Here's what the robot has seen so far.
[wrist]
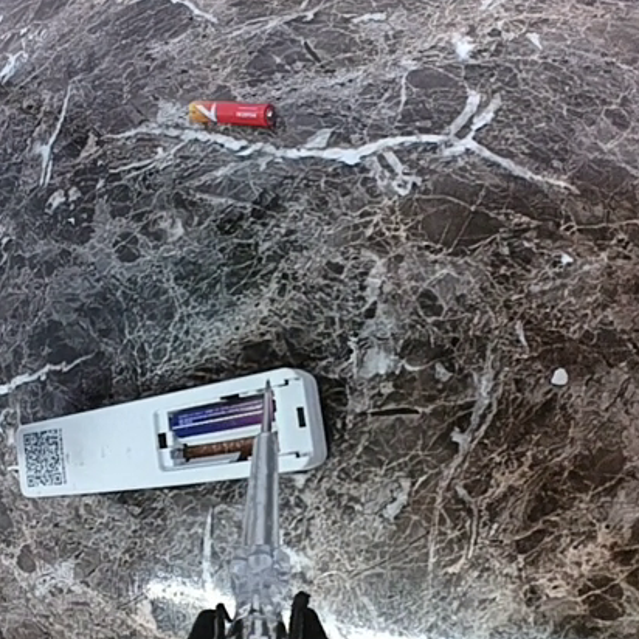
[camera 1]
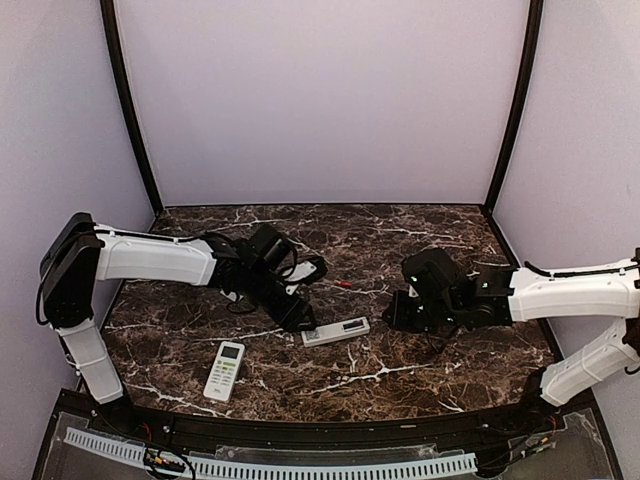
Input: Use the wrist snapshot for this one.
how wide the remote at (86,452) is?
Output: Best guess: 3.5 cm.
